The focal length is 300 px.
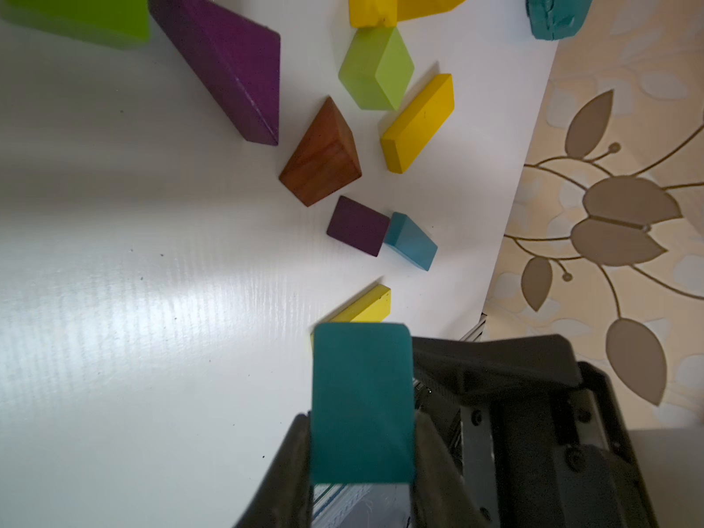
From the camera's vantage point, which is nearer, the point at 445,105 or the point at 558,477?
the point at 558,477

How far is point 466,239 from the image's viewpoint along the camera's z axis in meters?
0.42

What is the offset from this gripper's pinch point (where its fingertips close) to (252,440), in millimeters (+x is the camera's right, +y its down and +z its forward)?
(-77, 72, 127)

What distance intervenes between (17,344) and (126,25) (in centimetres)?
11.3

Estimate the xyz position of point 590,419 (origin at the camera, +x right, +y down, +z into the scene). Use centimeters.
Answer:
(9.8, 6.0, 11.7)

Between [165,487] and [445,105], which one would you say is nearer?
[165,487]

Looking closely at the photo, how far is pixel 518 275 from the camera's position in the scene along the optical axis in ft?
2.09

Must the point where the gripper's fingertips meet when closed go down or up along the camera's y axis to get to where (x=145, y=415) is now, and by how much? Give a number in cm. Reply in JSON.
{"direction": "down", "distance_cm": 2.4}

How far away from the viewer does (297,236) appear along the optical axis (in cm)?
19.5

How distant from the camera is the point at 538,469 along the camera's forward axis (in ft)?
0.40

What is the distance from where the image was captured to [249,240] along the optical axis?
0.17 metres

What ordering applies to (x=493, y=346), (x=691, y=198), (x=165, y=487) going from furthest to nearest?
(x=691, y=198)
(x=165, y=487)
(x=493, y=346)

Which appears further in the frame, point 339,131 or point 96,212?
point 339,131

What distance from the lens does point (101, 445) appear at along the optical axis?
0.481 feet

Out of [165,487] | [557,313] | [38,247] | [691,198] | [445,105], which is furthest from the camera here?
[557,313]

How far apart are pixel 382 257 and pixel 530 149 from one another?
0.50 m

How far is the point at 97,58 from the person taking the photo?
0.348 feet

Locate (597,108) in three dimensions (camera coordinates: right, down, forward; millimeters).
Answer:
(439, -260, 508)

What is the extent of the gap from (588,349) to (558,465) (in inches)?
23.75

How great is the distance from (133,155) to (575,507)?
8.23 inches

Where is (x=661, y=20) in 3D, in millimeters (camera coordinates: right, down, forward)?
(486, -358, 442)

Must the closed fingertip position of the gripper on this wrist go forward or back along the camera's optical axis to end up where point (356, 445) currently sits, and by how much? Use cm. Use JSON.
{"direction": "back", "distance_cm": 1.8}

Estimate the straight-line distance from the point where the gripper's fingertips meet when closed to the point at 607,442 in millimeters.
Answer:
96

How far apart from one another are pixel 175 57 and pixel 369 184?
0.14m

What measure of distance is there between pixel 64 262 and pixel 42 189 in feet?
0.09

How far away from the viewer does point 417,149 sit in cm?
24.0

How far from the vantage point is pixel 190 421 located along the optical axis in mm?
178
